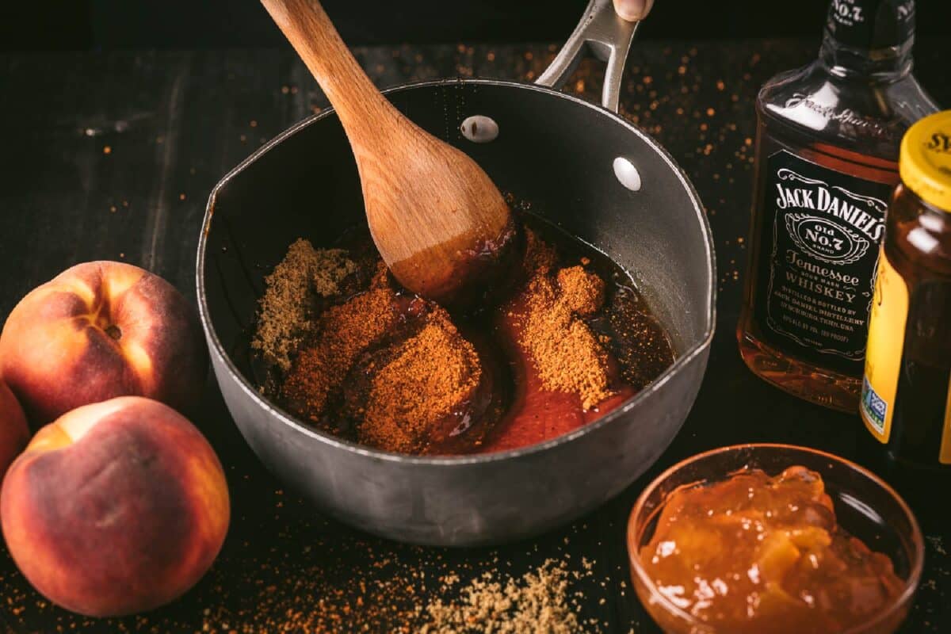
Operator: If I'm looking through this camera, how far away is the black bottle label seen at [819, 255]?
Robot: The black bottle label seen at [819, 255] lies at roughly 68.9 cm from the camera.
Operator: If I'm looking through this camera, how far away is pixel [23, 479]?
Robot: Pixel [23, 479] lies at roughly 61.8 cm from the camera.
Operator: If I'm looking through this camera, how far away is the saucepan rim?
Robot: The saucepan rim lies at roughly 60.1 cm from the camera.
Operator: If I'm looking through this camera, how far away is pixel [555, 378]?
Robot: Pixel [555, 378] lies at roughly 70.2 cm from the camera.
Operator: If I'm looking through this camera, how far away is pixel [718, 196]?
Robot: Pixel [718, 196] lies at roughly 82.5 cm from the camera.
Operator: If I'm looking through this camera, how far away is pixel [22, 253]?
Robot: Pixel [22, 253] lies at roughly 80.9 cm from the camera.
